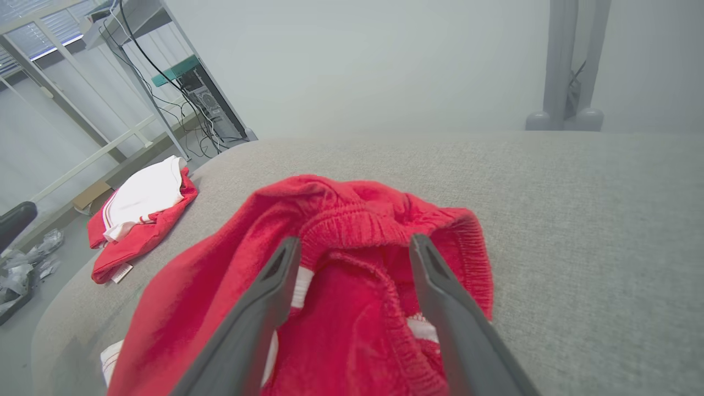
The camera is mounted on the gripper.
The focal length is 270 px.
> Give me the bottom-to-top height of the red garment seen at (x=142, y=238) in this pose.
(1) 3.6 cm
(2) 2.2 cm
2
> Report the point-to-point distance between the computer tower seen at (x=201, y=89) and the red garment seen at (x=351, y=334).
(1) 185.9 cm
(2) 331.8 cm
1
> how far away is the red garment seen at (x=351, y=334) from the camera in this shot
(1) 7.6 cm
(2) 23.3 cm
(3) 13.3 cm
3
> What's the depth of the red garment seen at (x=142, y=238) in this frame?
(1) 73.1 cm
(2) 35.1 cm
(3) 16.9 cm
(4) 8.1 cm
2
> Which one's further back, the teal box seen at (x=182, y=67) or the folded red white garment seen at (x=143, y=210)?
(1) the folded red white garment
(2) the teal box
2
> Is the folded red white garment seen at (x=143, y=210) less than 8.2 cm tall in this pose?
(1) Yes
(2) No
1
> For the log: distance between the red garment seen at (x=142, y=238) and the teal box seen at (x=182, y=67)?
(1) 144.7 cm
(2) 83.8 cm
1
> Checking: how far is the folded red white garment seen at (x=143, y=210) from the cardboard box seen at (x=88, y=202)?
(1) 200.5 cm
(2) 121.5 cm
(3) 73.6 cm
1
